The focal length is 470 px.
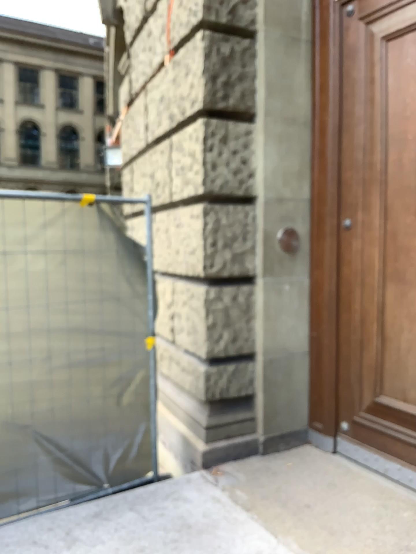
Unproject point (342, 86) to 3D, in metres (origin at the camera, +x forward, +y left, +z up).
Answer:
(2.86, -0.81, 1.15)

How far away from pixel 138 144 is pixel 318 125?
1.67 meters

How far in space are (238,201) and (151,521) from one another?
1861 mm

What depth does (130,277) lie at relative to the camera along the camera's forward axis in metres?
2.97

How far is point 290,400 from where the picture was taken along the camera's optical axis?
315 centimetres

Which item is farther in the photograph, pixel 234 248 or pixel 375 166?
pixel 234 248

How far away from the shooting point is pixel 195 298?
303 centimetres

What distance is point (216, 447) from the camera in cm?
295

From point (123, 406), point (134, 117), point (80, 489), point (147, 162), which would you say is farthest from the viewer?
point (134, 117)

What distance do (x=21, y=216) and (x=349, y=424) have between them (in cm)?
231

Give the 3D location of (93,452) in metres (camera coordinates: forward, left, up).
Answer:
(3.01, 0.74, -1.13)

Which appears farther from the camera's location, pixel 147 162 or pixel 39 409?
pixel 147 162

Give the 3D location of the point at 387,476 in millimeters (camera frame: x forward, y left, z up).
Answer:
(2676, -1016, -1141)

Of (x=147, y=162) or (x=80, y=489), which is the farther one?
(x=147, y=162)

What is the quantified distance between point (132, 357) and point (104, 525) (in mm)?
1037

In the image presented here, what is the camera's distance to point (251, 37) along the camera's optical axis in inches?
116

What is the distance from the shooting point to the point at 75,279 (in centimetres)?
287

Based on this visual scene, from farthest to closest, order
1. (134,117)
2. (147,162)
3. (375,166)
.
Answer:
1. (134,117)
2. (147,162)
3. (375,166)

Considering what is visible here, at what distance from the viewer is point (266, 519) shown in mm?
2338

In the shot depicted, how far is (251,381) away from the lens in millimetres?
3076

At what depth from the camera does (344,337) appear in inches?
115

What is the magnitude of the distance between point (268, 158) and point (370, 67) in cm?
77

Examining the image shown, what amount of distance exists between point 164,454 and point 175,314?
36.3 inches
